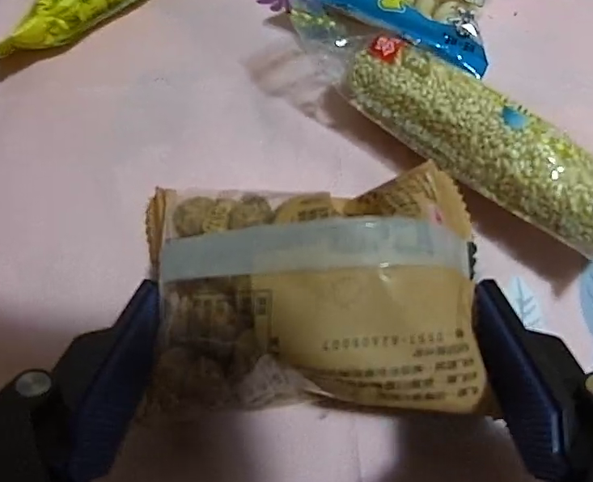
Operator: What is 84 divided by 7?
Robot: It is 12.
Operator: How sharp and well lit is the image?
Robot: The image is somewhat soft and dimly lit, with shadows near the bottom.
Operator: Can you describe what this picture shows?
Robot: A gripper's two dark jaws are on either side of a tan and clear packet holding round brown pieces, with other wrapped items near the top of the view.
Operator: Give me the range from the camera to the tan snack packet at x=316, y=313.
Robot: 9.6 cm
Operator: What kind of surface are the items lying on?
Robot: They are lying on a pale pink surface with a few printed leaf-like shapes.
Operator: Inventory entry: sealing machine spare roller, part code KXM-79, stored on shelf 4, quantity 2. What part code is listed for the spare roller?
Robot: The part code listed is KXM-79.
